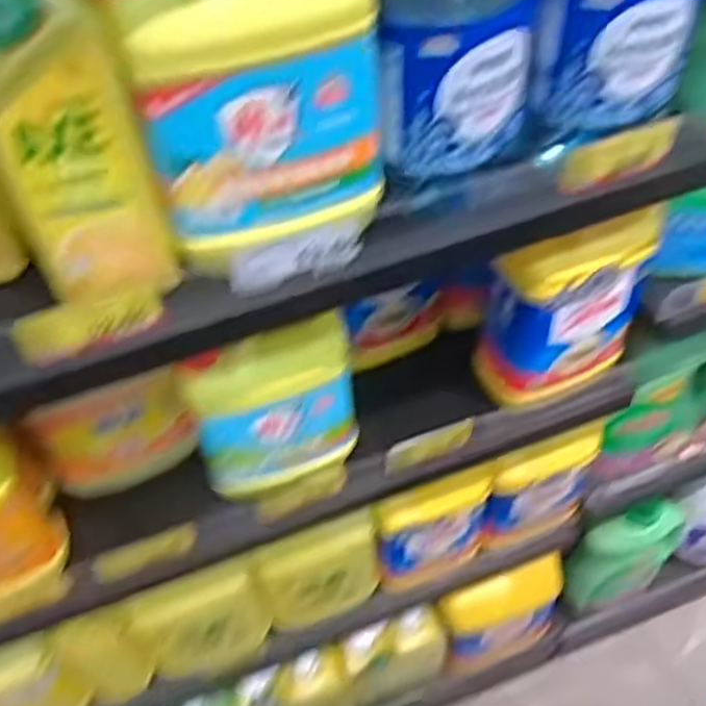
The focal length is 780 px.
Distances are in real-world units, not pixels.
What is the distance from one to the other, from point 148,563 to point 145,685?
352 mm

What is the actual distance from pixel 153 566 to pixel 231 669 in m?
0.36

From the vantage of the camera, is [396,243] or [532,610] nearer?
[396,243]

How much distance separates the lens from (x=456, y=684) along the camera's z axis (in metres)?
1.30

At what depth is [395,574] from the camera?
3.370 ft

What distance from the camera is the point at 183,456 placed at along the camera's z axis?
80.3cm

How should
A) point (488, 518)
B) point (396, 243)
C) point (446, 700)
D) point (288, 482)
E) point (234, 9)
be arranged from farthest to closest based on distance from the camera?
point (446, 700), point (488, 518), point (288, 482), point (396, 243), point (234, 9)

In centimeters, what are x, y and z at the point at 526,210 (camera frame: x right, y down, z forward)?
(13.4, -10.8, 62.1)

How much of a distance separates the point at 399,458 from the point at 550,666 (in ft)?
2.77

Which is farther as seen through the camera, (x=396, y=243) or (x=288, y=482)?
(x=288, y=482)

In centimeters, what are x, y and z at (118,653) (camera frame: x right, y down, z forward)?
(-29.3, 37.4, 93.3)

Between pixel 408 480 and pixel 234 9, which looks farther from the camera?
pixel 408 480

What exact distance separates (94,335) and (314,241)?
0.16 meters

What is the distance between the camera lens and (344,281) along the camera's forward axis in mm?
579

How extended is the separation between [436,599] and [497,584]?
0.342 feet

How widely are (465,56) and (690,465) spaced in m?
0.86

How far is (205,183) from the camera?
508 millimetres

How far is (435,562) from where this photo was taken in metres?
1.04

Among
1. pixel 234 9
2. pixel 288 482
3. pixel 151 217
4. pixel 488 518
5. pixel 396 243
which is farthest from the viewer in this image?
pixel 488 518

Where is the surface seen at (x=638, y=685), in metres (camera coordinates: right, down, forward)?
(0.540, 0.626, 1.395)

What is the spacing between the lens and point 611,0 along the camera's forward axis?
544 mm

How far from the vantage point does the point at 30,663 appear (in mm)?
863

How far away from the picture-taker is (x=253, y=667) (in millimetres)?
1060
